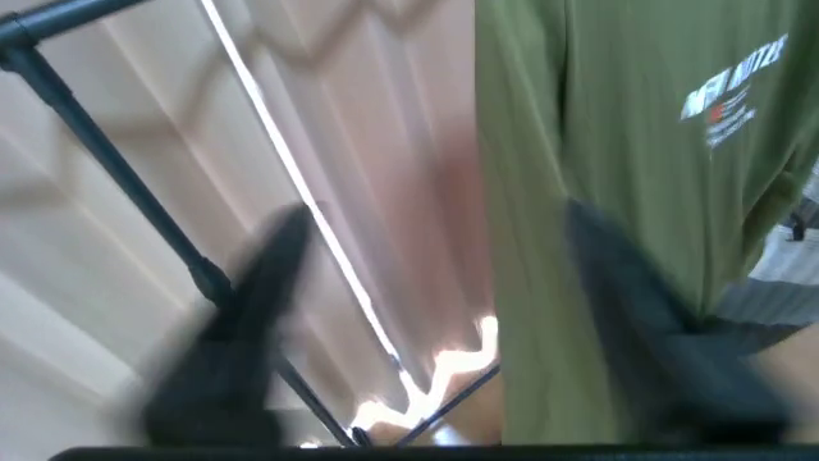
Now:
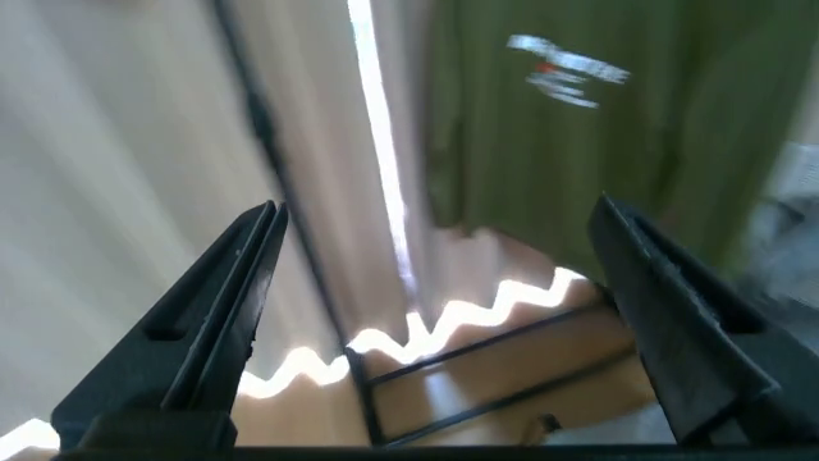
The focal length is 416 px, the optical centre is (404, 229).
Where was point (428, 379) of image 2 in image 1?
[435, 437]
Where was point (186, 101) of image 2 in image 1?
[132, 263]
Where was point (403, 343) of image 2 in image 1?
[404, 410]
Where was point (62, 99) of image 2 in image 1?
out of view
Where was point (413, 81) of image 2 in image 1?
[344, 181]
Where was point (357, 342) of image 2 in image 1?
[359, 419]
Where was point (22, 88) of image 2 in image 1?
out of view
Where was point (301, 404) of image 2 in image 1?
out of view
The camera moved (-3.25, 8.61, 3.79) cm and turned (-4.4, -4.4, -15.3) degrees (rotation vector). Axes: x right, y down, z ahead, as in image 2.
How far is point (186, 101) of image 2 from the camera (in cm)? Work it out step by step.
In image 1: (132, 263)
Lens distortion: small
Corrected for the turn = (132, 263) rotated by (4.4, 4.4, 15.3) degrees = (179, 165)
Shift in y = 165 - 101 = 64 px
Pixels from centre = 165 - 229 = -64 px
Depth = (focal length * move down - pixels from centre * move ahead) / shift = (416 * 8.61 - (-64) * 3.79) / 64 = (3581.76 - (-242.56)) / 64 = 3824.32 / 64 = 59.8 cm
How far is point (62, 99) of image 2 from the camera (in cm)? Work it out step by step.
In image 1: out of view, so can't triangulate
Depth by eye ~ 54.1 cm
